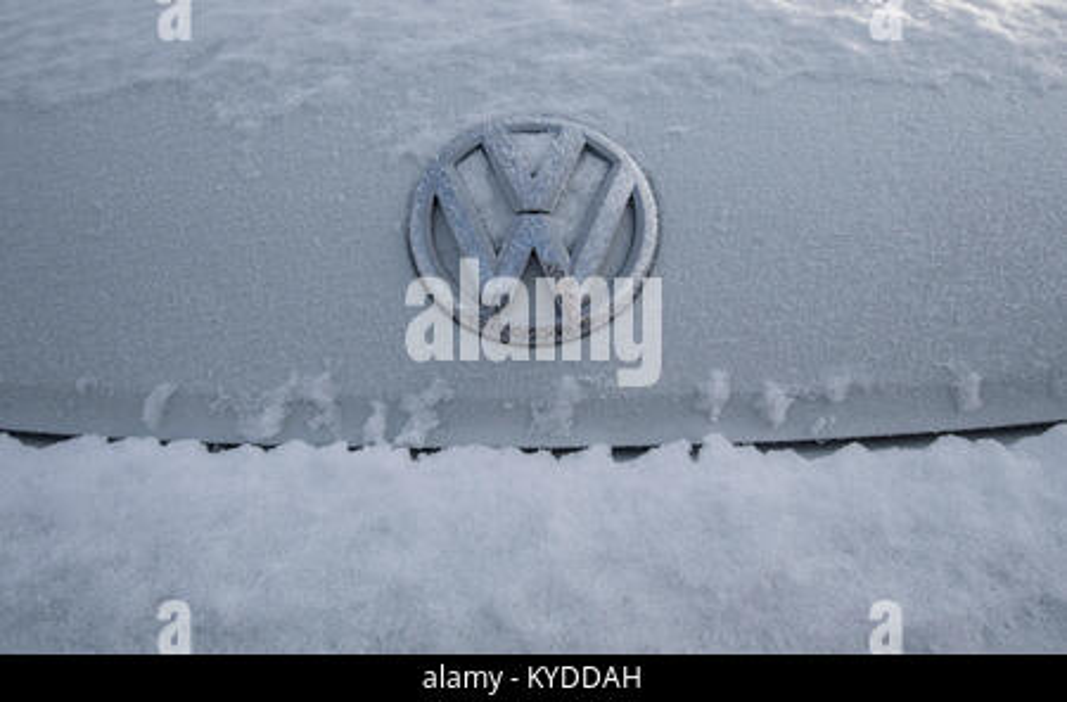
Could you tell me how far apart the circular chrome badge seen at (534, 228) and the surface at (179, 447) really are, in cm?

18

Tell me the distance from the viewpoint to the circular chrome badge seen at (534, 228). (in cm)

32

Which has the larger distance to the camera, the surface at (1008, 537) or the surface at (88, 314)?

surface at (88, 314)

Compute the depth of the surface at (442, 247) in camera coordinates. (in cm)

34

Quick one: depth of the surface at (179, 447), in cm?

31

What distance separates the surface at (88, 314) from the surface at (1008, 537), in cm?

39

